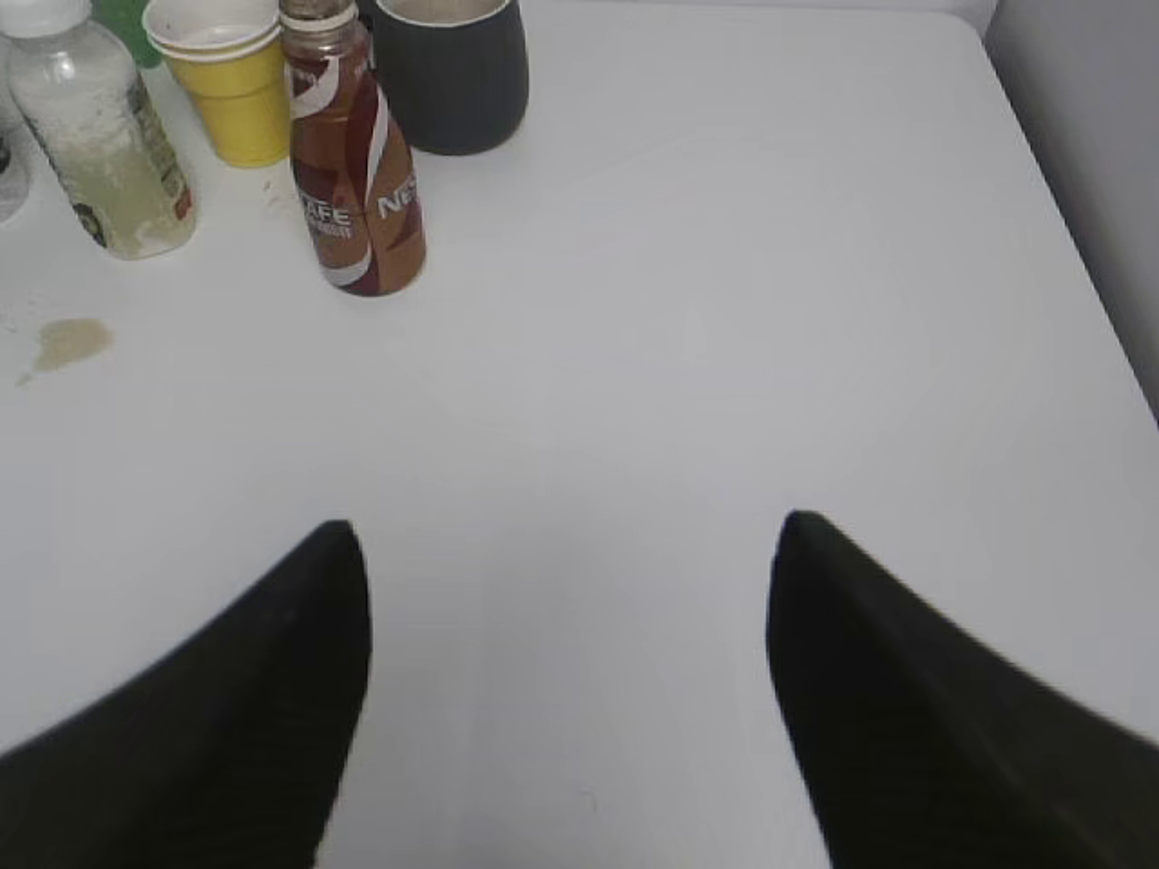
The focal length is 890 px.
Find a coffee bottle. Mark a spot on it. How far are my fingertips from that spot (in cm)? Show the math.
Where the fingertips would meet: at (574, 588), depth ≈ 12.1 cm
Coffee bottle: at (355, 165), depth ≈ 39.8 cm
Forward = object depth − fingertip depth = 39.8 − 12.1 = 27.7 cm
Right of the fingertips ≈ -10.0 cm
Down from the fingertips ≈ -13.1 cm
Straight-line distance = √(forward² + right² + down²) = √(27.7² + (-10.0)² + (-13.1)²) = 32.2 cm
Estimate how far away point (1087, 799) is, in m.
0.061
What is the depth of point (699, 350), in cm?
44.2
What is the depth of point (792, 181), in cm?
52.0
